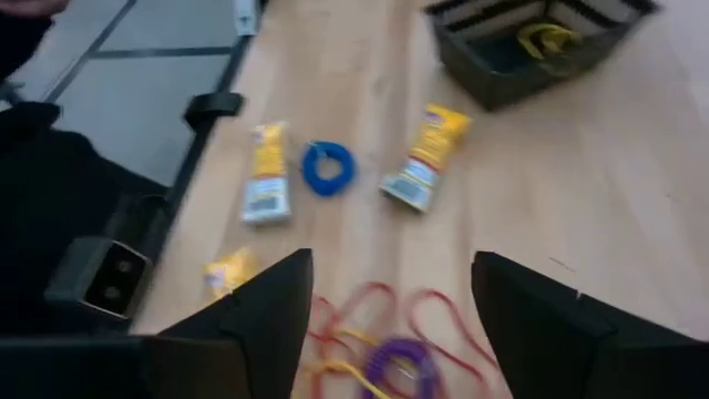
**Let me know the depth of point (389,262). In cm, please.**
23.9

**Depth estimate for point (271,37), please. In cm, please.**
39.1

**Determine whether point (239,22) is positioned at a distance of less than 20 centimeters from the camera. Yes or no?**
no

